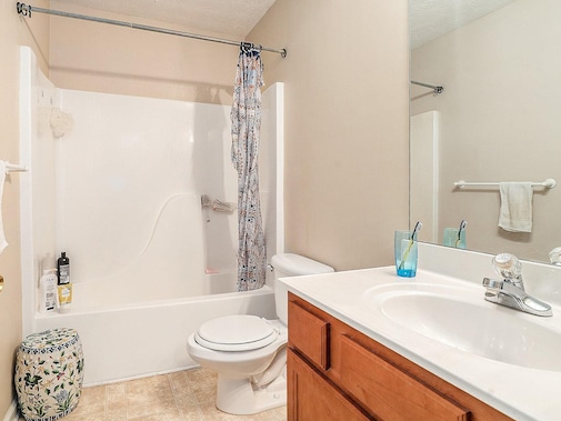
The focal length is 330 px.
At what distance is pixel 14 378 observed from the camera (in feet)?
5.20

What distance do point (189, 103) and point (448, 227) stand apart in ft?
7.63

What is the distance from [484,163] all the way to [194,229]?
2.26 m

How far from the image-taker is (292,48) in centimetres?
215

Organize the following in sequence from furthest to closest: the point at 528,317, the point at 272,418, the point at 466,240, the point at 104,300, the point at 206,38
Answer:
the point at 104,300 > the point at 206,38 > the point at 272,418 > the point at 466,240 > the point at 528,317

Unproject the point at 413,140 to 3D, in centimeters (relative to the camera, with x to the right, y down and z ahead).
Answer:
(51, -27, 132)

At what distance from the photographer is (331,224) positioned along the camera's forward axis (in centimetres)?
182

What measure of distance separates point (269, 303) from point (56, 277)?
1.34 m

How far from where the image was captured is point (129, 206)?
265cm

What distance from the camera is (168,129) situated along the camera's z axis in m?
2.76

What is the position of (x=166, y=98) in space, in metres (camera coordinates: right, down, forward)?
(-0.97, -0.95, 2.74)

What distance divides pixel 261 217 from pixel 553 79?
1803mm

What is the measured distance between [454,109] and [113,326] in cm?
200

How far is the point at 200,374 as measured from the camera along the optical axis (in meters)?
2.03

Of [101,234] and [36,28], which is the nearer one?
[36,28]

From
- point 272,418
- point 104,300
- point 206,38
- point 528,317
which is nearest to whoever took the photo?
point 528,317

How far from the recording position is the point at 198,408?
172cm

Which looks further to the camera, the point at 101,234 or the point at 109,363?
the point at 101,234

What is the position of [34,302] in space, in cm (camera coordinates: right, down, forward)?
(-136, 51, 180)

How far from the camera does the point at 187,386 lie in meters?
1.91

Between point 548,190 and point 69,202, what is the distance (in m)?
2.76

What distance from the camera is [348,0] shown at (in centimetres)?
163
